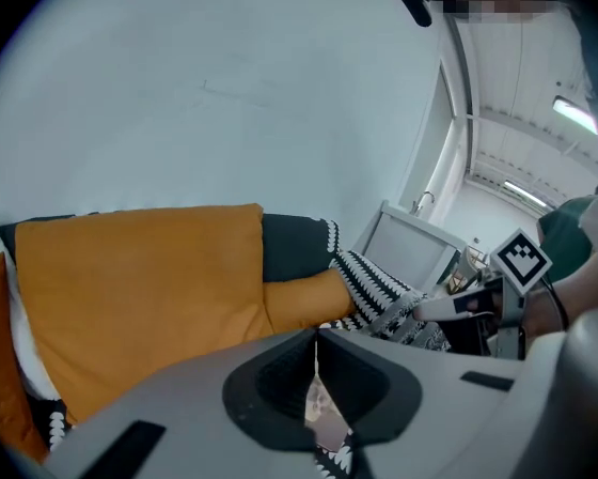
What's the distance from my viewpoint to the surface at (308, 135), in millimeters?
It's about 435 mm away.

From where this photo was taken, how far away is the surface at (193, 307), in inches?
7.7 in, roughly.

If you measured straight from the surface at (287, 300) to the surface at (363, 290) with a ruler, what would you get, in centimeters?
The distance is about 25.9 cm.

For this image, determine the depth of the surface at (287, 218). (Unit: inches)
17.6 in from the camera.

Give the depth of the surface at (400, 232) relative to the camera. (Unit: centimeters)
It's roughly 78.1 cm from the lens.

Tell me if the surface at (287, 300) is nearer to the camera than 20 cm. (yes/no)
no

